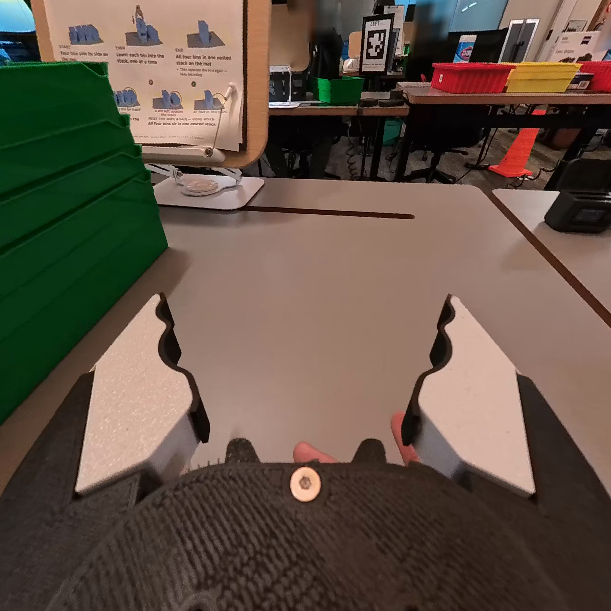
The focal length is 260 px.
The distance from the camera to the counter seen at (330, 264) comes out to 344 mm.
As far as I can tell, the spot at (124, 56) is 358 mm from the camera.
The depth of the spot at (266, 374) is 226 mm.
